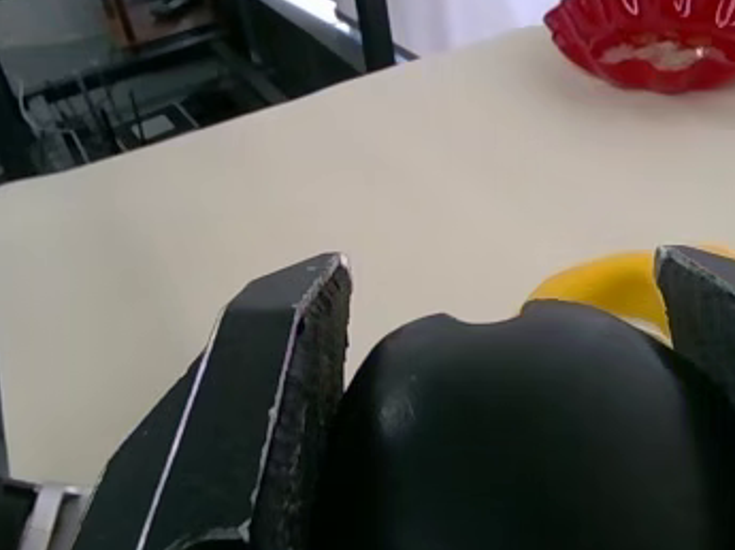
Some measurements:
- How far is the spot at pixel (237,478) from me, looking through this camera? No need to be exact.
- 62 millimetres
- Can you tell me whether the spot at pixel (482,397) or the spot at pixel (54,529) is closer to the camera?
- The spot at pixel (482,397)
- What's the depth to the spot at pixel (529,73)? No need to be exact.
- 796 millimetres
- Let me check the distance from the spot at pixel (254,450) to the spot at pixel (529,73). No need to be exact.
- 779 millimetres
